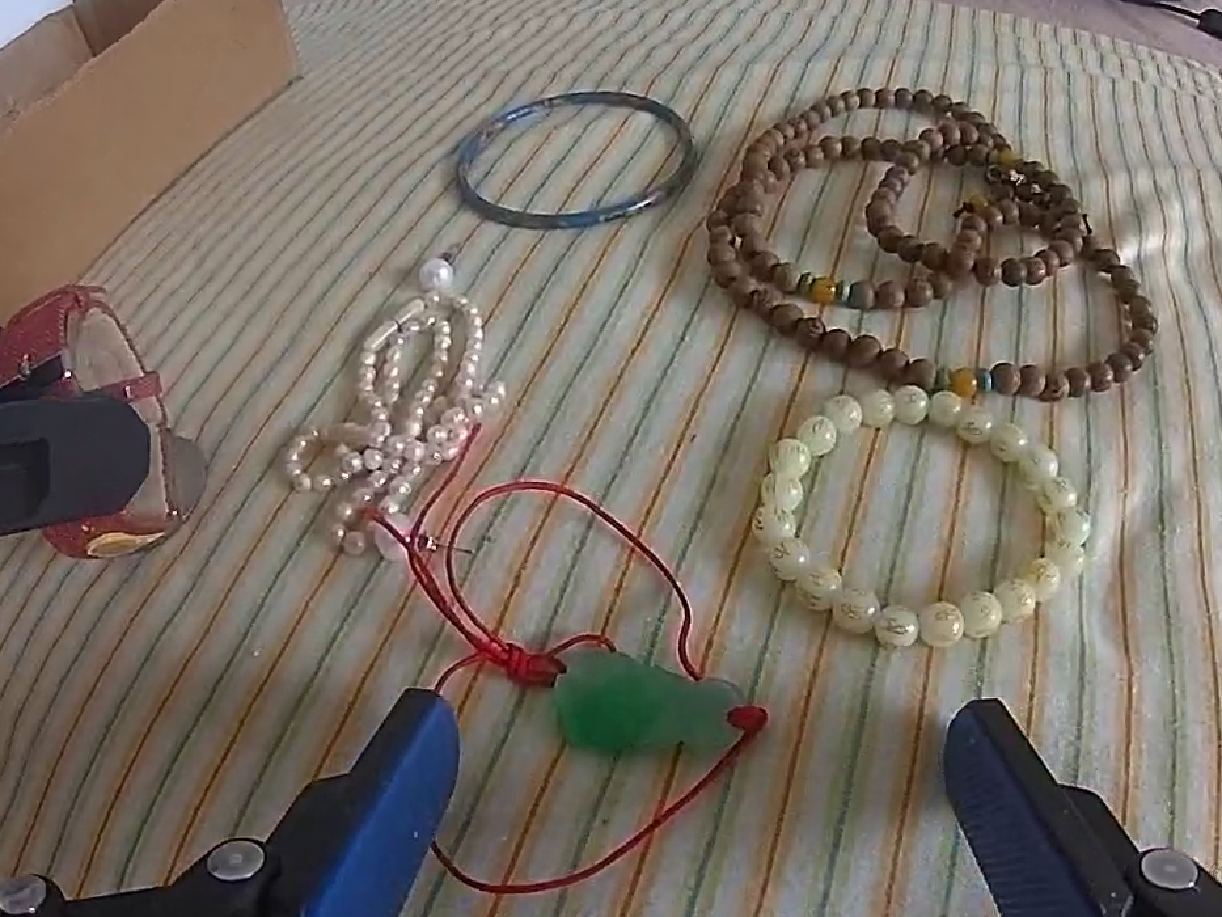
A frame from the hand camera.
The longest measurement of the green pendant at <612, 701> is around 0.030 meters.
For the green pendant at <612, 701>, the width is 0.014 meters.
Seen from the camera, the green pendant at <612, 701> lies at a depth of 0.128 meters.
